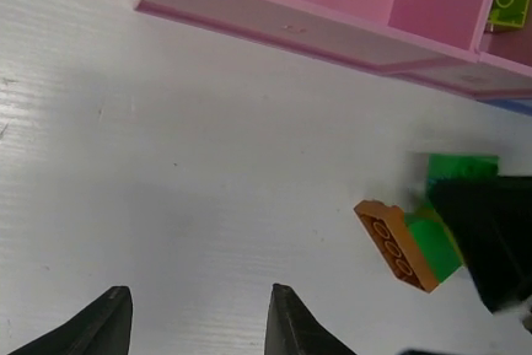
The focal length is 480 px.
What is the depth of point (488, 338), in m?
0.362
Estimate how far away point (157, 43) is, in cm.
25.0
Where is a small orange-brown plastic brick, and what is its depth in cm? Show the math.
Pixel: (382, 220)
Edges: (372, 201), (428, 292)
Span in the image = √((428 − 372)² + (292 − 201)²) = 107 px
True span ≈ 6.6 cm
Depth = focal length × true span / span in the image = 480 × 6.6 / 107 = 29.6 cm
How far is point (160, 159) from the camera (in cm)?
26.6
